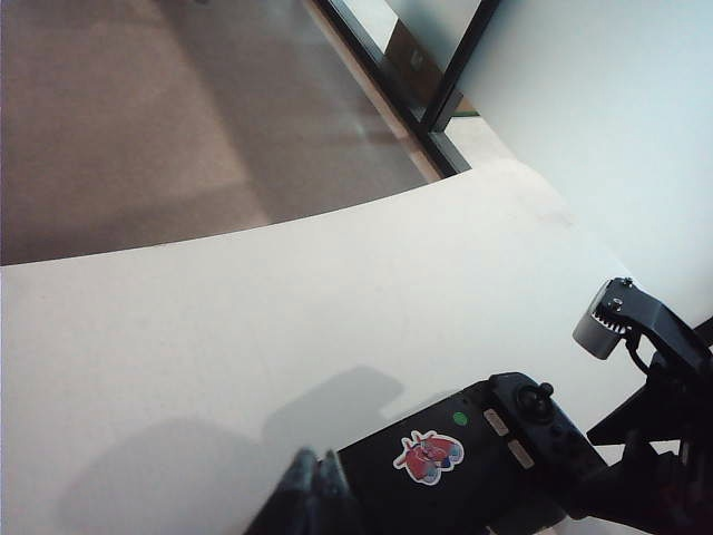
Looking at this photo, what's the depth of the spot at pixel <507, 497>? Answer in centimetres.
Around 32.4 cm.
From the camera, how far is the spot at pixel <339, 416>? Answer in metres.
Around 0.350 m.
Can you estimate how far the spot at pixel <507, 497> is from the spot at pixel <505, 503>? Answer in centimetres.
Around 0.4 cm.
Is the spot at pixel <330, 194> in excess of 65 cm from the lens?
Yes.
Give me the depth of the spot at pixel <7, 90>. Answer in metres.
Around 1.306 m.
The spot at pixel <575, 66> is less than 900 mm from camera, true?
No.
